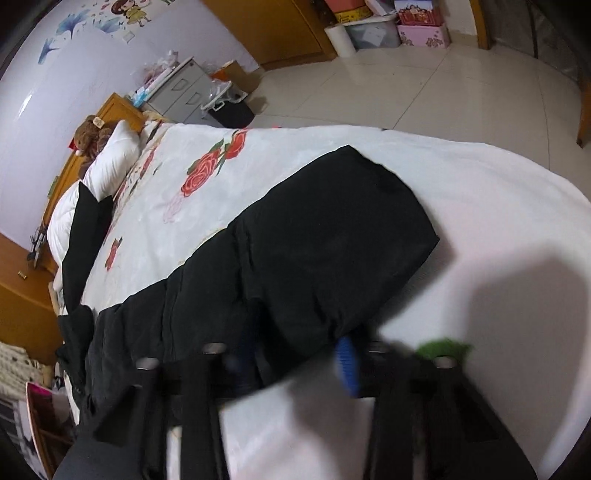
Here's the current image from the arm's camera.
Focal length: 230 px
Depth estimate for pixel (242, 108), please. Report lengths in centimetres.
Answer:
Approx. 110 centimetres
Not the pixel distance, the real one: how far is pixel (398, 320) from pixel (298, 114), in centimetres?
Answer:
Approx. 113 centimetres
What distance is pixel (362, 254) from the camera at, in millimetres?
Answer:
Approx. 97 millimetres
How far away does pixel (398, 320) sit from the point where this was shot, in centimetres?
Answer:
Approx. 9 centimetres
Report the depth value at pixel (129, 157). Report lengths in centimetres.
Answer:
Approx. 80 centimetres
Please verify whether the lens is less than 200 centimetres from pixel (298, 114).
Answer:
Yes
